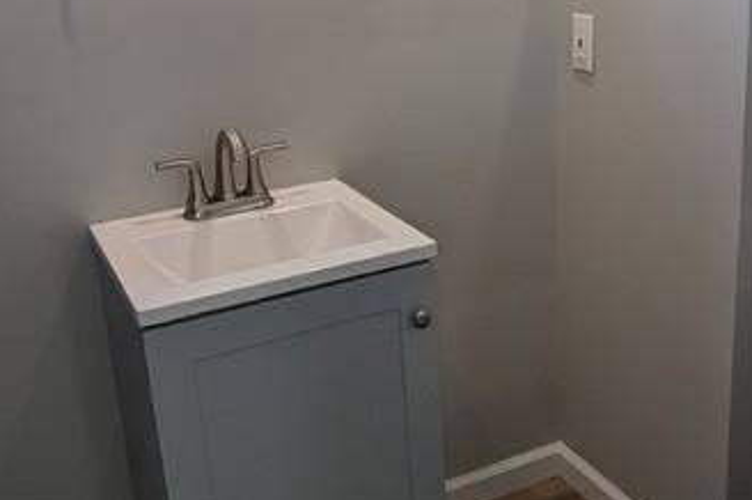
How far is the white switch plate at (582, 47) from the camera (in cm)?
203.5
